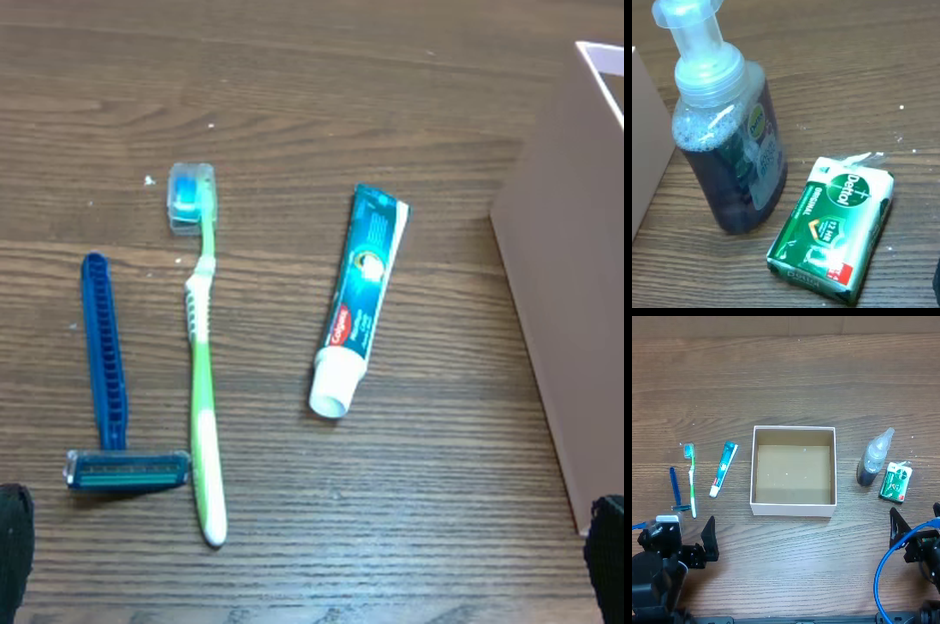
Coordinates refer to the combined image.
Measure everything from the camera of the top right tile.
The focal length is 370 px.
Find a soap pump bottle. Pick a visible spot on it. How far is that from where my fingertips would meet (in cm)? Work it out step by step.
Where the fingertips would meet: pixel (753, 269), depth ≈ 9.5 cm
Soap pump bottle: pixel (724, 125), depth ≈ 21.2 cm
Forward = object depth − fingertip depth = 21.2 − 9.5 = 11.7 cm
Right of the fingertips ≈ -1.7 cm
Down from the fingertips ≈ -4.0 cm
Distance = √(forward² + right² + down²) = √(11.7² + (-1.7)² + (-4.0)²) = 12.5 cm
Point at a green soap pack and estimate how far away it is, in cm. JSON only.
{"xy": [832, 229], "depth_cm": 22.6}
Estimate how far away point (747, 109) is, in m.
0.219
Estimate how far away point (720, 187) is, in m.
0.237
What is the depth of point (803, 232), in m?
0.230
